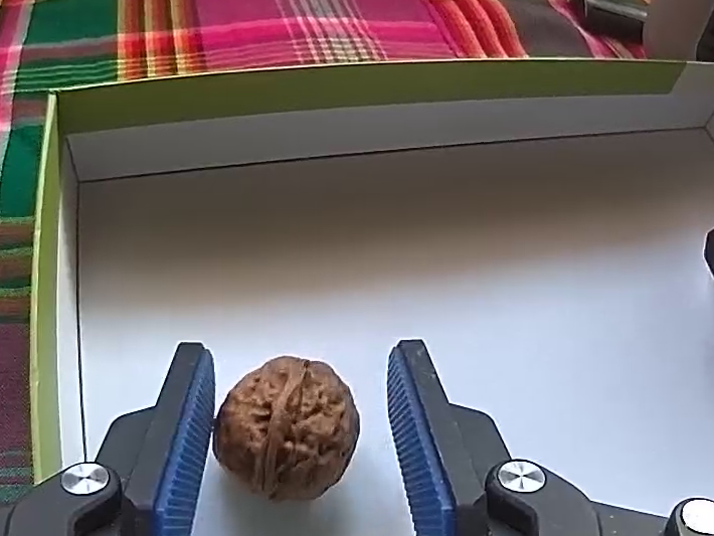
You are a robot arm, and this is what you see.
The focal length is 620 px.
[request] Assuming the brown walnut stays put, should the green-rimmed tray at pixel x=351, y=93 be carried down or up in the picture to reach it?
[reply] Down
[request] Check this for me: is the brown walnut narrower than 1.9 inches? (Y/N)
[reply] Y
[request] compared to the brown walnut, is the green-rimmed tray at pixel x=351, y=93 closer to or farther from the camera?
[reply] Farther
